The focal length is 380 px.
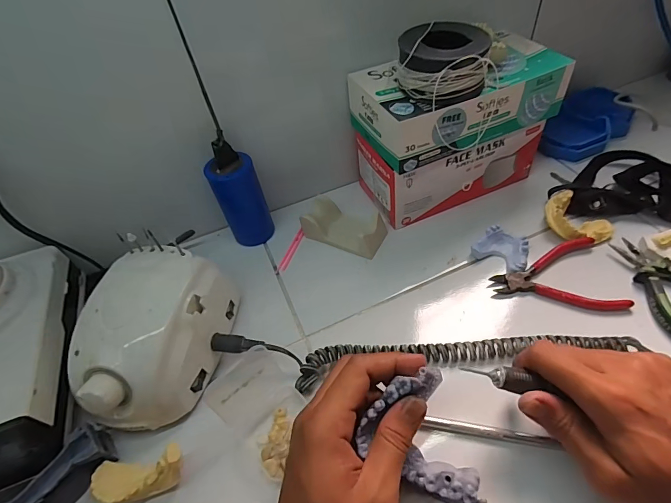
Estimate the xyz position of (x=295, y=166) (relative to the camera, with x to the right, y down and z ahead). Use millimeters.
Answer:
(-53, -117, 525)

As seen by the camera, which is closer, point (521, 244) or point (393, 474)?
point (393, 474)

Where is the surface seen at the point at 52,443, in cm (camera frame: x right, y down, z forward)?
(-20.9, 14.3, 29.9)

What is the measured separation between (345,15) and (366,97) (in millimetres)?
197

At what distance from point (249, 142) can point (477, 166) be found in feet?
0.93

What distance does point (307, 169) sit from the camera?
533mm

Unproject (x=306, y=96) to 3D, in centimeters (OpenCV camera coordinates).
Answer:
(-3.7, -21.1, 51.7)

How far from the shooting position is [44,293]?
363 millimetres

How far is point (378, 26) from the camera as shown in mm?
500

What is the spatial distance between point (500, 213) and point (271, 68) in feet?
1.16

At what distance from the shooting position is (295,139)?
20.52 inches

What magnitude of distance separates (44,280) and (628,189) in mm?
625

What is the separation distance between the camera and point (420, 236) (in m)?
0.54

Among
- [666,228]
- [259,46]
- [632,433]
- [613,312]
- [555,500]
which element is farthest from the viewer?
[259,46]

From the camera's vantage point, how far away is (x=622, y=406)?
216 millimetres

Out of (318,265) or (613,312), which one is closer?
(613,312)

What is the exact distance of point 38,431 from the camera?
29.1 centimetres

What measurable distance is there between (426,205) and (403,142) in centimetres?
10.3

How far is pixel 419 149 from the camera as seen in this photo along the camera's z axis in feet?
1.19

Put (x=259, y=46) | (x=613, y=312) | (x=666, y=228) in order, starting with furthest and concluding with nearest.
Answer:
1. (x=259, y=46)
2. (x=666, y=228)
3. (x=613, y=312)

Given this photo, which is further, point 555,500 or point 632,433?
point 555,500

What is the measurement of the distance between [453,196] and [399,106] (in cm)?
13.9

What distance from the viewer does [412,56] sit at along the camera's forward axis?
32.7 cm
